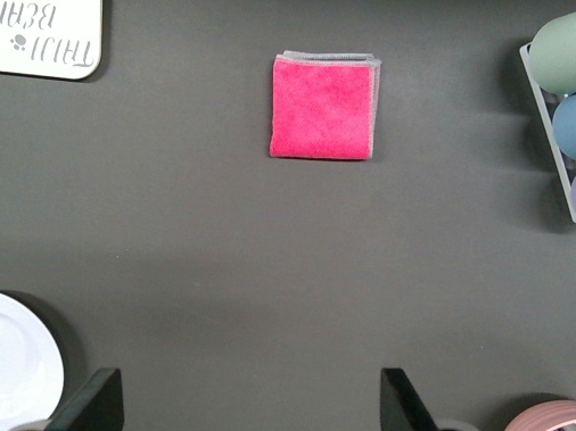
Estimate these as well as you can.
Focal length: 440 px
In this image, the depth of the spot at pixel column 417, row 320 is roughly 570 millimeters.
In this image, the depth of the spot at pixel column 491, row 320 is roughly 567 millimeters.
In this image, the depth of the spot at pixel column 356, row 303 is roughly 569 millimeters.
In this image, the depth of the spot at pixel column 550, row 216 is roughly 544 millimeters.
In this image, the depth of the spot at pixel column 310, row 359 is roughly 583 millimeters.
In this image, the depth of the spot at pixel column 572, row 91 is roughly 456 millimeters.
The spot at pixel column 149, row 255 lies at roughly 570 millimeters from the camera.
